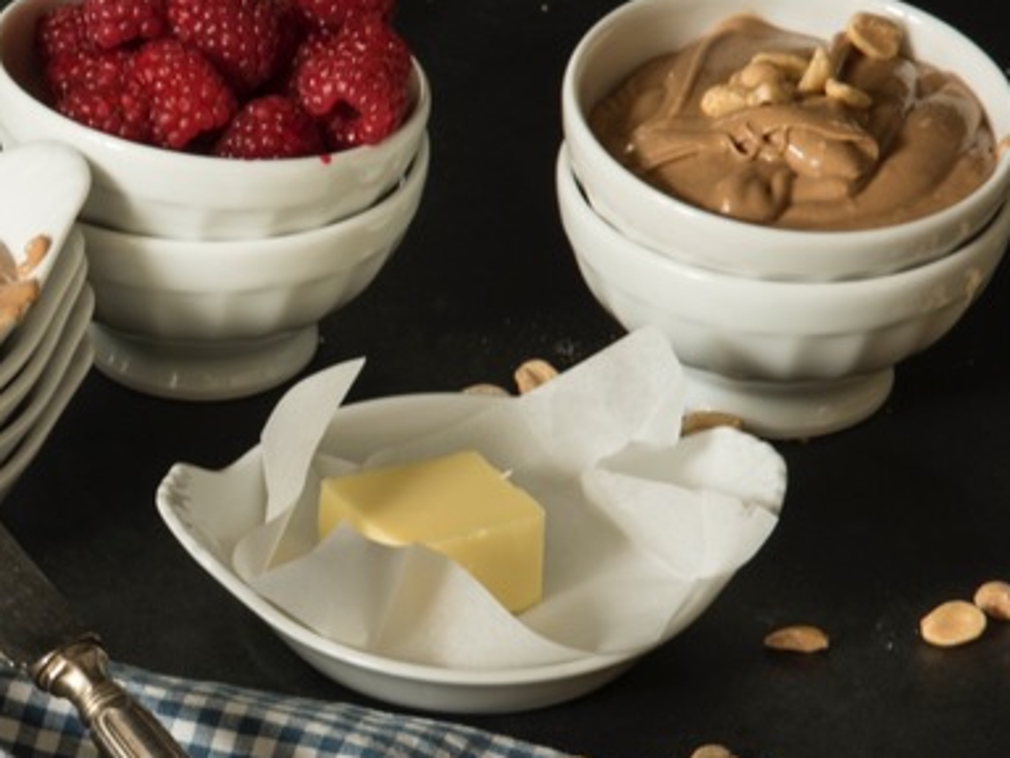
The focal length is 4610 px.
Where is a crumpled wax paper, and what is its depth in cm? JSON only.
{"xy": [569, 464], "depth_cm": 93.9}
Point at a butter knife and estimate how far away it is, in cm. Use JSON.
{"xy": [69, 664], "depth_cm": 85.8}
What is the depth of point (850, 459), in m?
0.97
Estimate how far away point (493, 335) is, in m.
1.01
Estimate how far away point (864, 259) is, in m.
0.93
